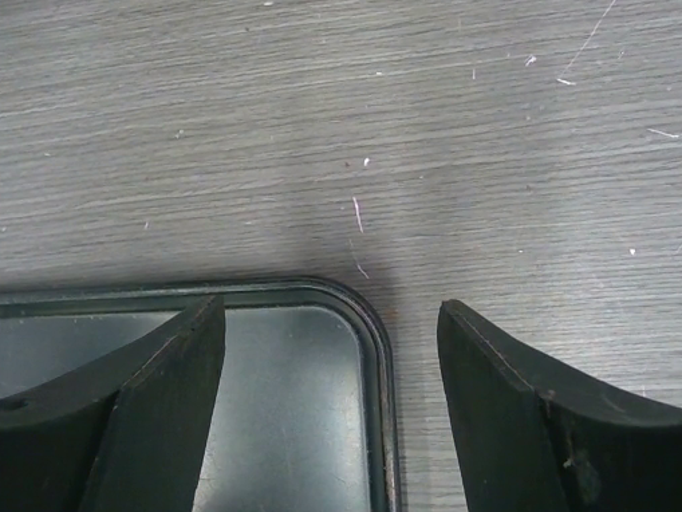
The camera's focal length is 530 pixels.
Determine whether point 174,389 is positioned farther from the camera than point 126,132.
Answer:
nope
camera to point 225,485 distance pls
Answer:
25.5 centimetres
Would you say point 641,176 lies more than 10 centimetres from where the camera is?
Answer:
yep
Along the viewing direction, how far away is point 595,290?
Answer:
23.2 centimetres
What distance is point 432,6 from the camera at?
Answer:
24.0 centimetres
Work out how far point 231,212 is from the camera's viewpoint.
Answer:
25.4 centimetres
